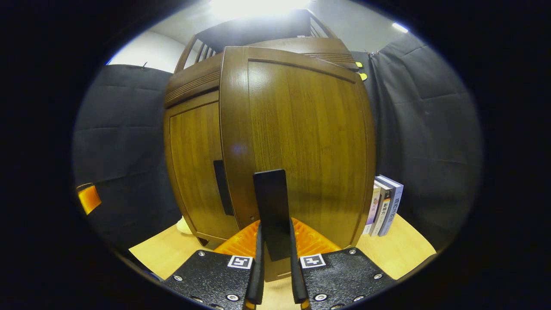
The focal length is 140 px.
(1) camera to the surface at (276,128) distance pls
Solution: 14.9 cm
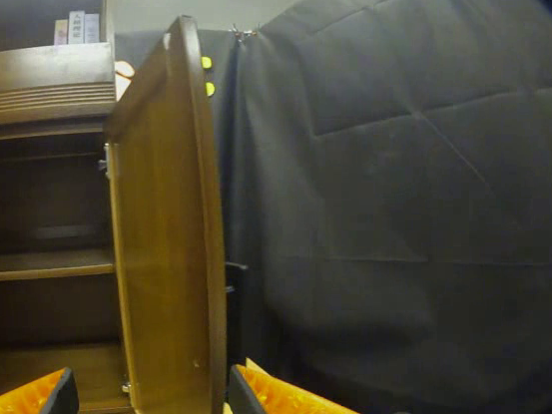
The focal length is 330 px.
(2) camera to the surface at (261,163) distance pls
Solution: 107.0 cm
